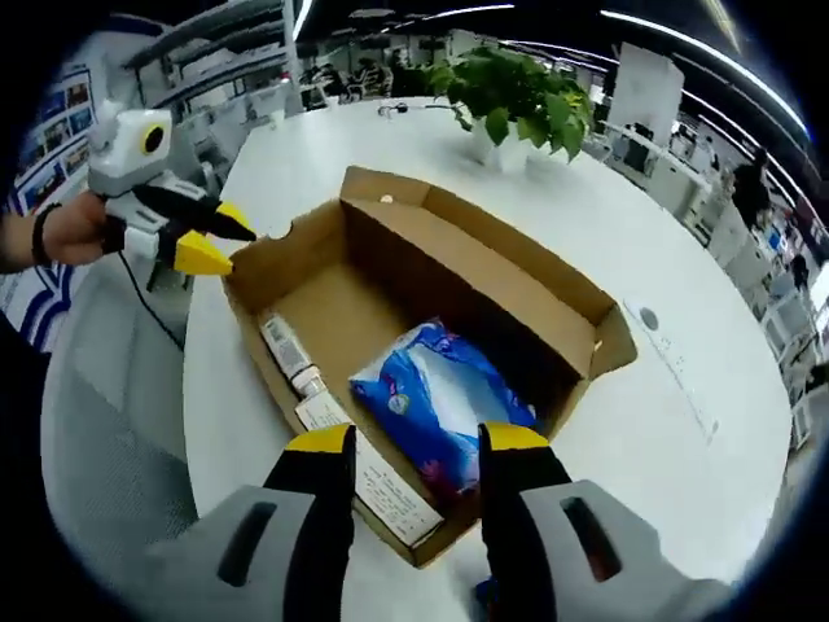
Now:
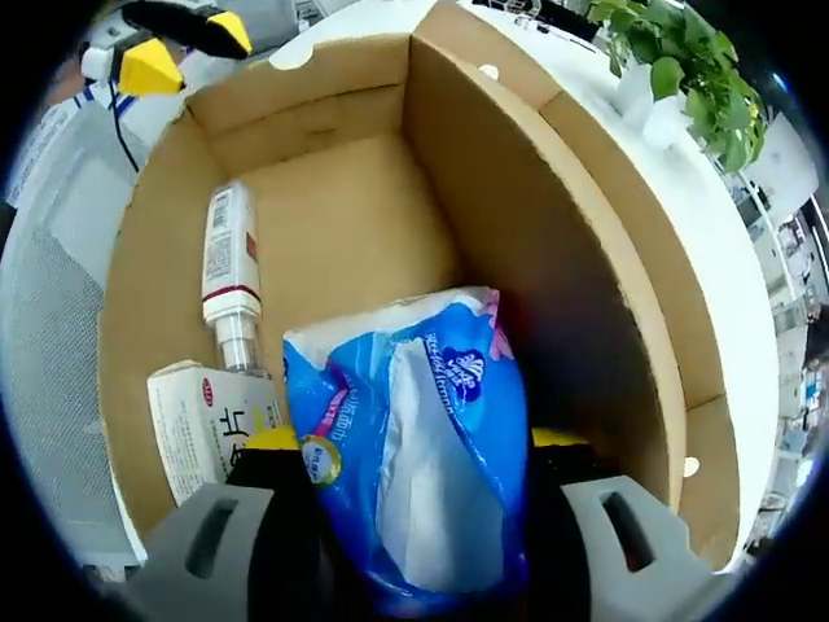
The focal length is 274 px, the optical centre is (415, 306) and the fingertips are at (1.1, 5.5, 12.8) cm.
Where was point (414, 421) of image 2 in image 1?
[429, 371]
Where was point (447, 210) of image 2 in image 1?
[394, 291]
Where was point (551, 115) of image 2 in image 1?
[431, 204]
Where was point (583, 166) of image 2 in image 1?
[463, 231]
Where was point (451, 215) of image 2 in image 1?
[397, 294]
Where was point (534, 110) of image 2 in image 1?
[419, 207]
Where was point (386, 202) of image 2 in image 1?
[356, 300]
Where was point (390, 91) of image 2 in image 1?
[337, 233]
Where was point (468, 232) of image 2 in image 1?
[410, 299]
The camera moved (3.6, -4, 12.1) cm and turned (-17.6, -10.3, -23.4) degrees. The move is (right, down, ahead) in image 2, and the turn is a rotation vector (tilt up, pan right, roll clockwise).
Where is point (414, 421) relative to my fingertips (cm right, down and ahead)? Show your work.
Match in image 1: (429, 371)
Lens distortion: small
With the camera's turn undone = (429, 371) rotated by (17.6, 10.3, 23.4) degrees = (467, 298)
Parallax in y = 298 - 421 = -123 px
Pixels from centre = 298 - 306 = -8 px
Depth = (focal length * move down - pixels from centre * move ahead) / parallax = (274 * (-4) - (-8) * 12.1) / (-123) = (-1096 - (-96.8)) / (-123) = -999.2 / (-123) = 8.1 cm
Right of the camera: about 0.0 cm
Down from the camera: about 3.7 cm
From the fingertips = (right, down, depth) - fingertips = (0.0, 3.7, 8.1) - (1.1, 5.5, 12.8) = (-1.1, -1.8, -4.7) cm
If I closed now, would that point be between the fingertips? no
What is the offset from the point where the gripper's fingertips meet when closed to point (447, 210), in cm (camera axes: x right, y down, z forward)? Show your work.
Match in image 1: (394, 291)
Lens distortion: too large to triangulate
Depth: about 15.0 cm
Right of the camera: about 1.8 cm
Down from the camera: about -5.5 cm
From the fingertips = (right, down, depth) - fingertips = (1.8, -5.5, 15.0) - (1.1, 5.5, 12.8) = (0.7, -11.0, 2.2) cm
If I closed now, would that point be between the fingertips? no
